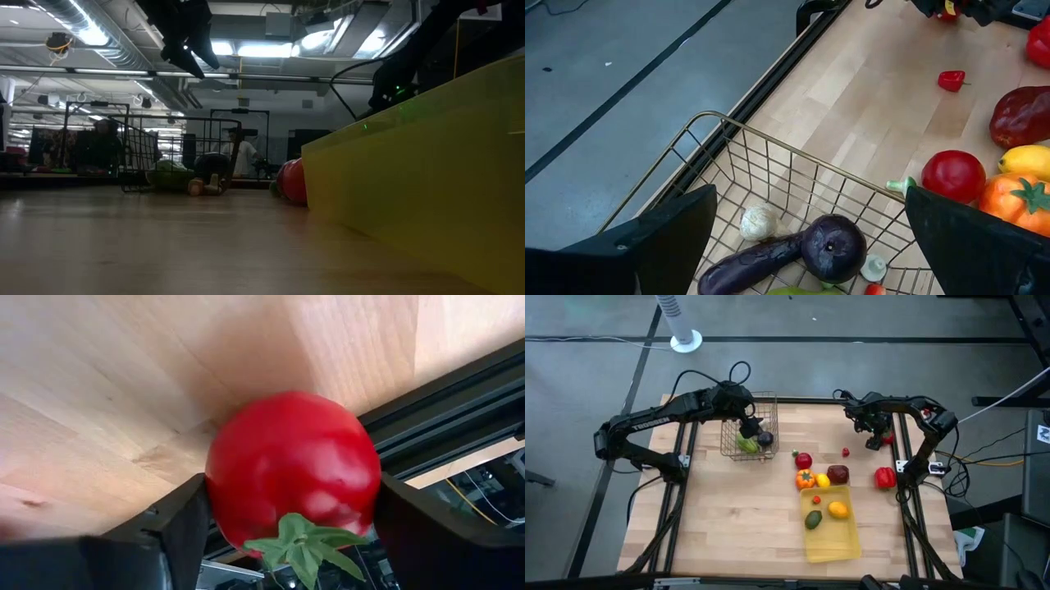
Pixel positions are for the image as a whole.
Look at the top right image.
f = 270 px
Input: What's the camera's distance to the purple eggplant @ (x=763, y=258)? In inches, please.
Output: 11.6 in
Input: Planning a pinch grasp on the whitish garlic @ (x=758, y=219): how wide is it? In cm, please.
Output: 5.1 cm
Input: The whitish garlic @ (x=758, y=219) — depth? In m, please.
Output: 0.311 m
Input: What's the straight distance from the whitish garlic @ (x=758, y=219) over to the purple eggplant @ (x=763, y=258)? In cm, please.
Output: 4.3 cm
